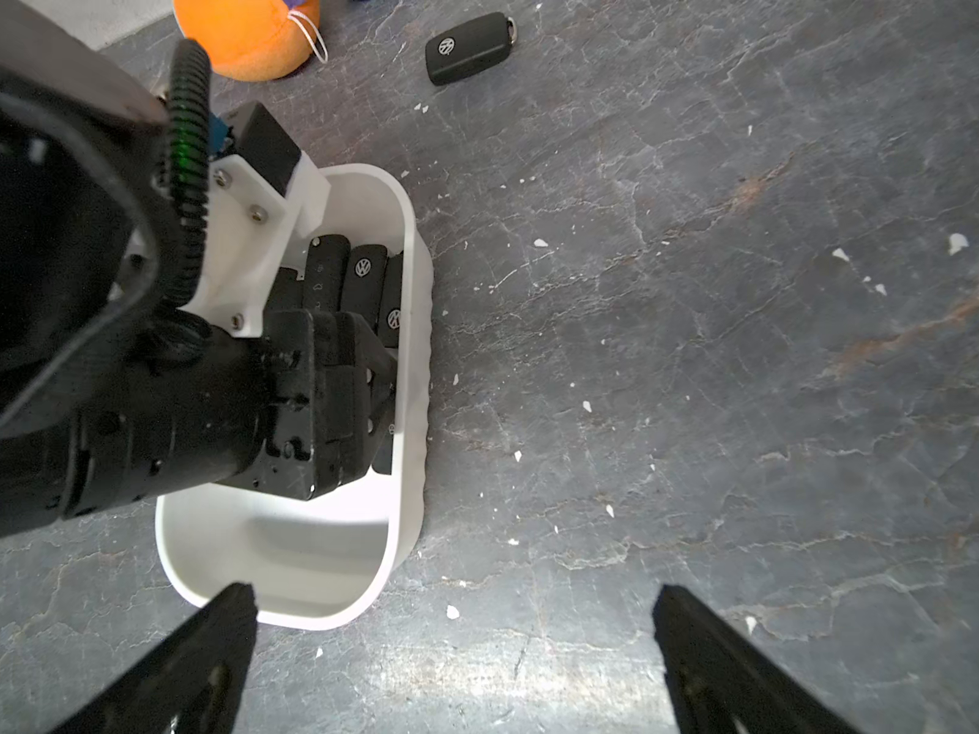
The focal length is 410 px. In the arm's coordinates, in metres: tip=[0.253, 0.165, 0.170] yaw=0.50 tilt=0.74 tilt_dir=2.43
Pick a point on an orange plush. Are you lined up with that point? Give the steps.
Orange plush: at (252, 39)
Where the gripper would land if lowered straight down: (546, 520)
Error right in the image ≈ -0.202 m
Error up in the image ≈ 0.323 m
Image right, in the arm's axes = (cos(yaw), sin(yaw)) = (cos(0.50), sin(0.50)) = (0.878, 0.479)
Image up, in the arm's axes = (-sin(yaw), cos(yaw)) = (-0.479, 0.878)
Move = error right · image right + error up · image up = -0.202 · (0.878, 0.479) + 0.323 · (-0.479, 0.878) = (-0.332, 0.187) m
New position = tip + move = (0.253, 0.165) + (-0.332, 0.187) = (-0.079, 0.352) m
Distance to move = √((-0.332)² + 0.187²) = 0.381 m
Lined up (within 0.02 m)? 0.381 ≥ 0.02, so no
